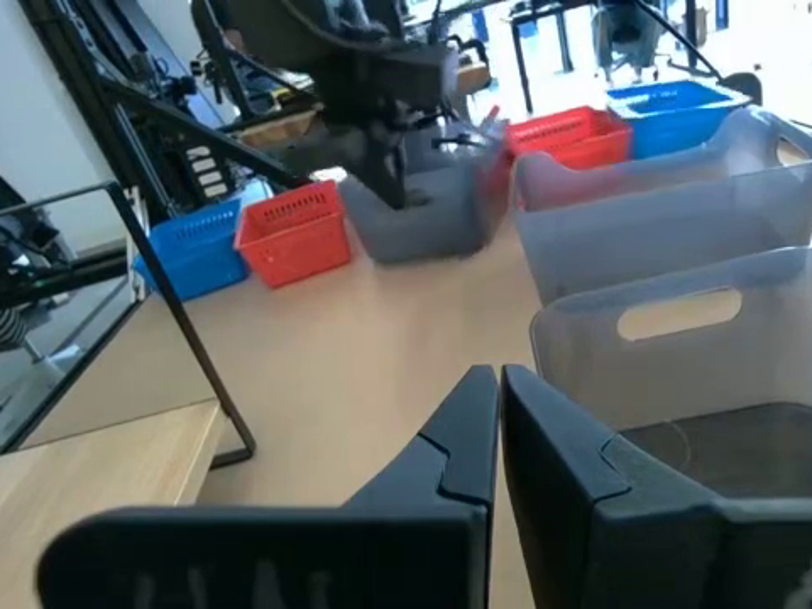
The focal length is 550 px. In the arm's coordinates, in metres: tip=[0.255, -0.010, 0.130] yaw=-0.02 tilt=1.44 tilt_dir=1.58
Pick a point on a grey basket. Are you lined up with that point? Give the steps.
Grey basket: at (630, 220)
Where the gripper would land if lowered vertically: below the image
Offset right in the image ≈ 0.085 m
Offset up in the image ≈ 0.254 m
Image right, in the arm's axes = (cos(yaw), sin(yaw)) = (cos(-0.02), sin(-0.02)) = (1.000, -0.020)
Image up, in the arm's axes = (-sin(yaw), cos(yaw)) = (0.020, 1.000)
Move = offset right · image right + offset up · image up = 0.085 · (1.000, -0.020) + 0.254 · (0.020, 1.000) = (0.090, 0.252) m
Goal = tip + move = (0.255, -0.010) + (0.090, 0.252) = (0.345, 0.242) m
Distance to move = √(0.090² + 0.252²) = 0.268 m
Lined up (within 0.02 m)? 0.268 ≥ 0.02, so no
